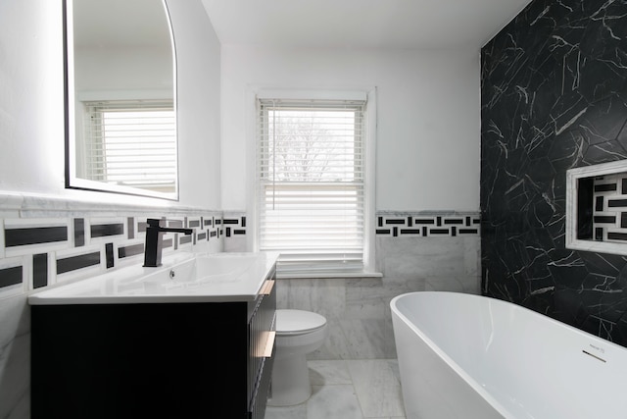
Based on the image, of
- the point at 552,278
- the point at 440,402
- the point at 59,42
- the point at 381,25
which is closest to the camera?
the point at 59,42

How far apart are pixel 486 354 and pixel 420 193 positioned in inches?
46.6

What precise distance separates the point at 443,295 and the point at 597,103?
1.35 metres

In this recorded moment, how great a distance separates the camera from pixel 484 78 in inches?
96.7

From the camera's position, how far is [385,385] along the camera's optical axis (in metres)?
2.08

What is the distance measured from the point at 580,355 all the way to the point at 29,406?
1949 mm

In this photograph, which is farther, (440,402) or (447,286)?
(447,286)

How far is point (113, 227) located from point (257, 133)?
160 centimetres

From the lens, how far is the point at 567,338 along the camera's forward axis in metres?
1.46

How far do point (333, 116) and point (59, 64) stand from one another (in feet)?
6.31

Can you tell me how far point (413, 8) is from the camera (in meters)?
1.98

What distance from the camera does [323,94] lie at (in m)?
2.44

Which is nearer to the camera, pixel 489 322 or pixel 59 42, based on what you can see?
pixel 59 42

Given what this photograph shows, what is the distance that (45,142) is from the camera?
766 mm

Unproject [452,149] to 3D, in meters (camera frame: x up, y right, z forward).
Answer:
(0.48, 1.11, 2.49)

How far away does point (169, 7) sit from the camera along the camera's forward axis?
1503mm

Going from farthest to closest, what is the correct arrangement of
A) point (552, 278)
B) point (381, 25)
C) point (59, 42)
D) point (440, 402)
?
point (381, 25)
point (552, 278)
point (440, 402)
point (59, 42)

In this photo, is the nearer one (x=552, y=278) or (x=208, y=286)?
(x=208, y=286)

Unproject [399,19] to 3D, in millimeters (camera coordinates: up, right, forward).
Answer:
(1276, 575, 2094)

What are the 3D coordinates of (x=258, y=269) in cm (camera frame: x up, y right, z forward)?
(-21, -20, 111)

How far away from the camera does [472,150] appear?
2.51 metres

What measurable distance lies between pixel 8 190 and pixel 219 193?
1730 millimetres

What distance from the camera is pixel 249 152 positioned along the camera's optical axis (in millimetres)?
2420
